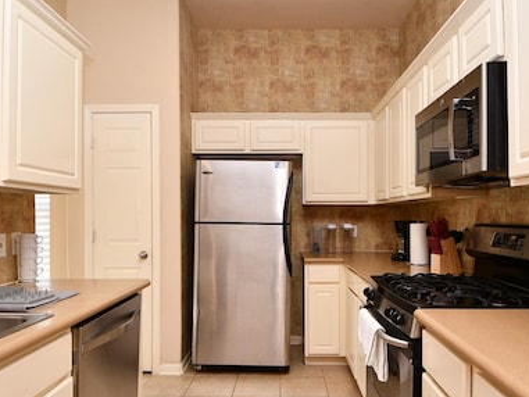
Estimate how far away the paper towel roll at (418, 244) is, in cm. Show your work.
Edges: (418, 222), (419, 265)
Real size ≈ 31.3 cm
Size in pixels = √((419 − 418)² + (265 − 222)²) = 43 px
Focal length ≈ 400 px
Distance = focal length × real size ÷ size in pixels = 400 × 31.3 ÷ 43 = 291.2 cm
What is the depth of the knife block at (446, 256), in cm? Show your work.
Edges: (451, 236), (451, 274)
Real size ≈ 22.5 cm
Size in pixels = 274 − 236 = 38 px
Distance = focal length × real size ÷ size in pixels = 400 × 22.5 ÷ 38 = 236.8 cm
